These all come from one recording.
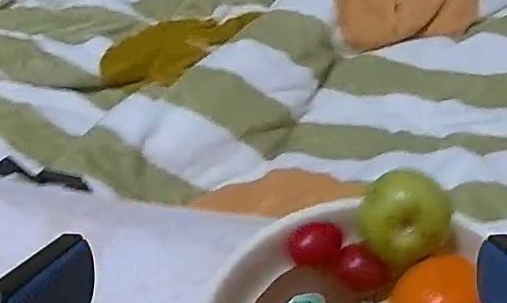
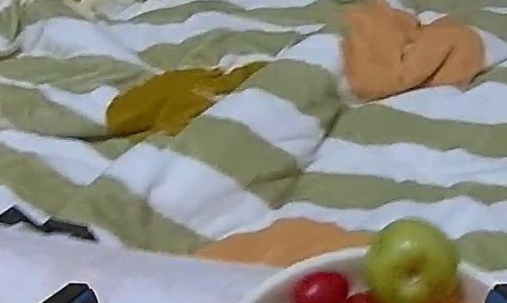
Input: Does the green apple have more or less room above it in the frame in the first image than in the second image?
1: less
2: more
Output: 1
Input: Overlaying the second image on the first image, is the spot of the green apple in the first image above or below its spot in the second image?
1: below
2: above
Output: 2
